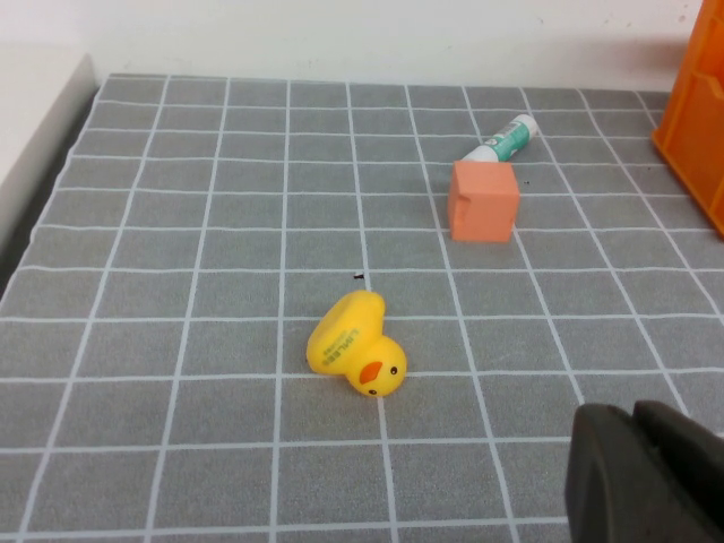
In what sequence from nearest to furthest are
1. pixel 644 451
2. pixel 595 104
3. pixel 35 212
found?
pixel 644 451 < pixel 35 212 < pixel 595 104

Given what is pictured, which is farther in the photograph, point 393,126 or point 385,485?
point 393,126

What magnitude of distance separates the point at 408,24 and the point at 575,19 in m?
0.14

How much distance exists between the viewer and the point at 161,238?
42.2cm

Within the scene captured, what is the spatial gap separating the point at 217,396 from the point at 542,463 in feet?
0.51

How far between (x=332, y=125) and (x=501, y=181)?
0.17 m

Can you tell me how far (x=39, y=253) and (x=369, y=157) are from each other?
23.1cm

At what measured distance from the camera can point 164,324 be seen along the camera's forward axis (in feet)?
1.21

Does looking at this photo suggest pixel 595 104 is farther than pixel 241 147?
Yes

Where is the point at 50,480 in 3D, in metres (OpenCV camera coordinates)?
(-0.132, 0.086, 0.296)

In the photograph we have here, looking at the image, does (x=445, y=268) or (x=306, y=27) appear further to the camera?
(x=306, y=27)

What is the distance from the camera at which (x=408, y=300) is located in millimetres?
387

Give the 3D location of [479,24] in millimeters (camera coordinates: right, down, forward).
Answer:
(101, -213, 570)

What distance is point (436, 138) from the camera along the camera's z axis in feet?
1.73

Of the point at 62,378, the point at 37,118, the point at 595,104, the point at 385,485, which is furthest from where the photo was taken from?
the point at 595,104

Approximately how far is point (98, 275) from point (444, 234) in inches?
8.23

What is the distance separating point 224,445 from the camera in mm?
312

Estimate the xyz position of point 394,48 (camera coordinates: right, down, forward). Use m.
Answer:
(0.031, -0.198, 0.582)

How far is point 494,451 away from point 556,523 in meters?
0.04

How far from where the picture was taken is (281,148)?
0.51 m

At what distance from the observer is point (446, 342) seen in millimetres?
364

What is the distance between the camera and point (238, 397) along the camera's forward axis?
1.088 feet

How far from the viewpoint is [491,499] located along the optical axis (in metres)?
0.29
